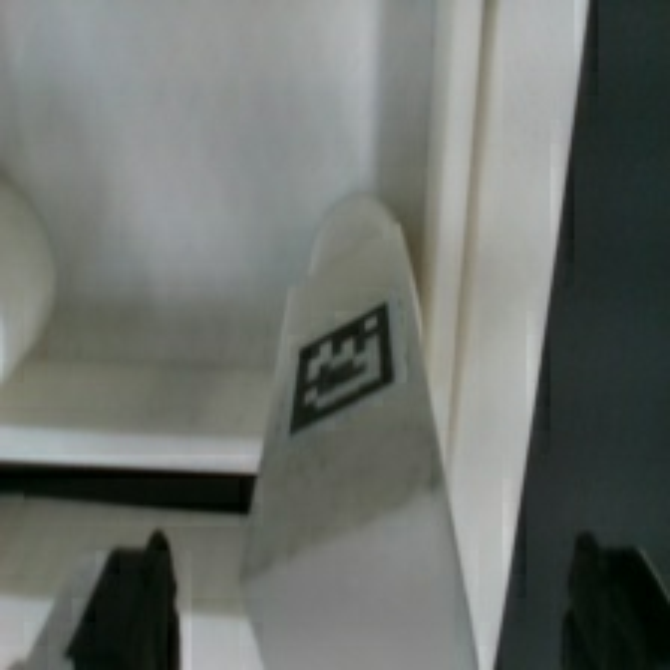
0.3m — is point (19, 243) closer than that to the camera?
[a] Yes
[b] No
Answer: [a]
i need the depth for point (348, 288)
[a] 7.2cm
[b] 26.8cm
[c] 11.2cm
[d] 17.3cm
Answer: [c]
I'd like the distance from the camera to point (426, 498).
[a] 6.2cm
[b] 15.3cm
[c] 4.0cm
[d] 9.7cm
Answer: [a]
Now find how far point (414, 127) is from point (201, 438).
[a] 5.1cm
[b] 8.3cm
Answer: [b]
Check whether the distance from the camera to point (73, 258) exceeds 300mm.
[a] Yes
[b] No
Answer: [b]
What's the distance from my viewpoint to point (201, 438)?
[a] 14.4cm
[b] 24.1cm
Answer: [a]
